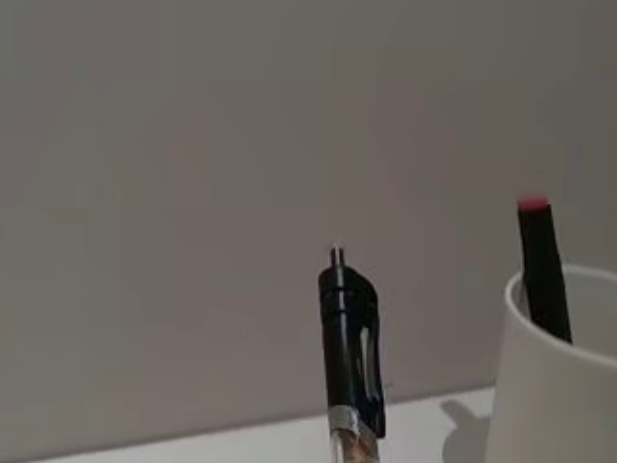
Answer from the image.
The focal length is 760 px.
Prompt: Depth reading at the pen holder located at [583, 442] (cm)?
Response: Its depth is about 31 cm.

Prompt: The spot at [340, 323] or the spot at [126, 271]: which one is nearer the camera?
Response: The spot at [340, 323], by the look of it.

Prompt: So how far is the pen holder located at [583, 442] from the spot at [126, 271] (cm)?
Response: Straight line: 21 cm.

Prompt: Which one is closer to the lens, the spot at [76, 97] or the spot at [411, 155], in this image?
Response: Should be the spot at [76, 97].

Prompt: What's the distance to the spot at [517, 278] from the camera position (cm)?
Response: I'd estimate 34 cm.

Prompt: dist the spot at [340, 323] to the spot at [411, 155] (cm)?
Response: Roughly 20 cm in a straight line.

